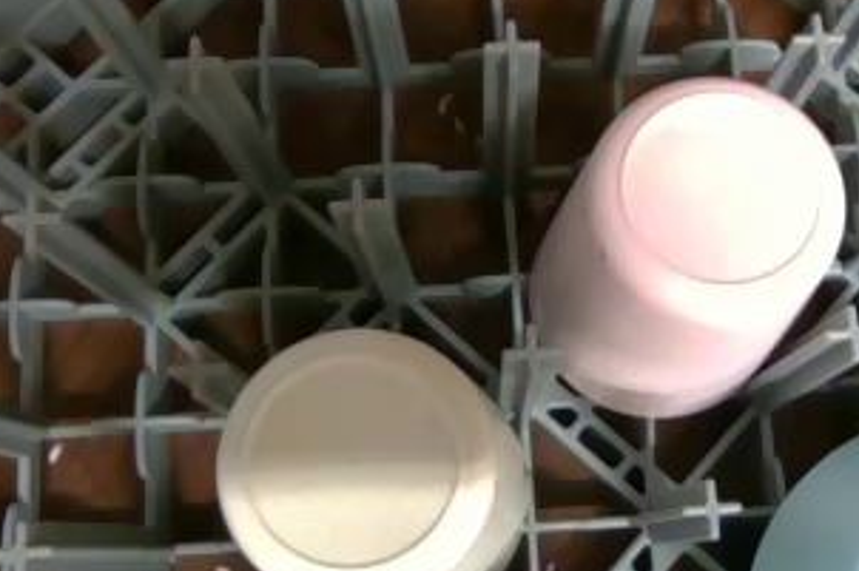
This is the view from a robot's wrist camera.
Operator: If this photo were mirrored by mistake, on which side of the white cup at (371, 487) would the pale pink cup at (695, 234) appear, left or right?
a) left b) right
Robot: a
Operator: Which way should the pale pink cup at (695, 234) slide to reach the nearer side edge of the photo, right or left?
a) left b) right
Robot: b
